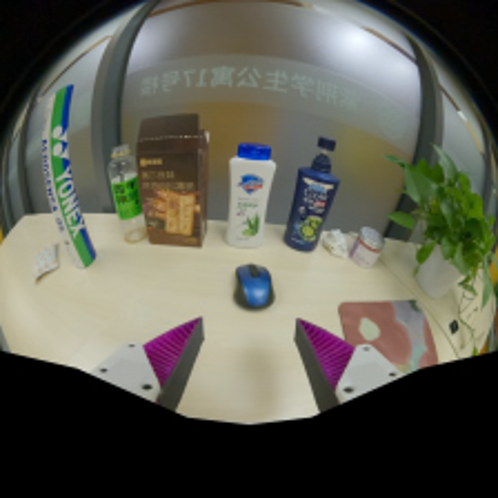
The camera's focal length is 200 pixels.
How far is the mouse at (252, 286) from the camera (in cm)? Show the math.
True size ~ 5.3 cm
Edges: (236, 286), (272, 286)
Size in the image = 272 - 236 = 36 px
Distance = focal length * true size / size in the image = 200 * 5.3 / 36 = 29.4 cm
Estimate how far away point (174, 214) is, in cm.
33.8
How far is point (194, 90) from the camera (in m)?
0.35
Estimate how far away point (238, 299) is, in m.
0.29
